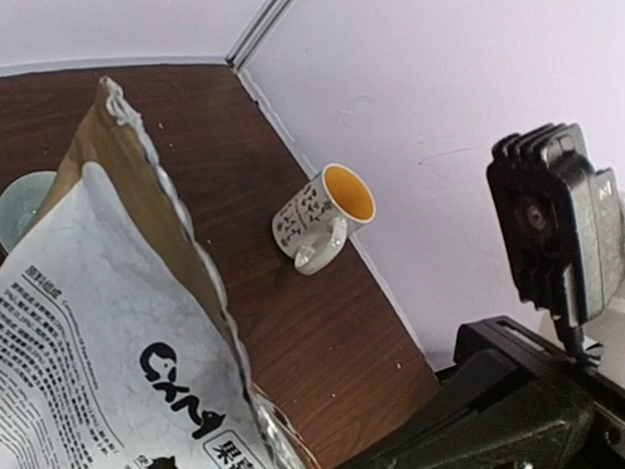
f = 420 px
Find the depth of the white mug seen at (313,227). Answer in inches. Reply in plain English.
In camera coordinates, the white mug seen at (313,227) has a depth of 20.4 in.
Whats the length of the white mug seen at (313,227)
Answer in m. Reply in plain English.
Physically, the white mug seen at (313,227) is about 0.139 m in length.
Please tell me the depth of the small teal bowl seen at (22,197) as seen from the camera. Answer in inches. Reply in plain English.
In this image, the depth of the small teal bowl seen at (22,197) is roughly 13.8 in.
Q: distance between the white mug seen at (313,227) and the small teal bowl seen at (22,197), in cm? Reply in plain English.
The direct distance between the white mug seen at (313,227) and the small teal bowl seen at (22,197) works out to 33.3 cm.
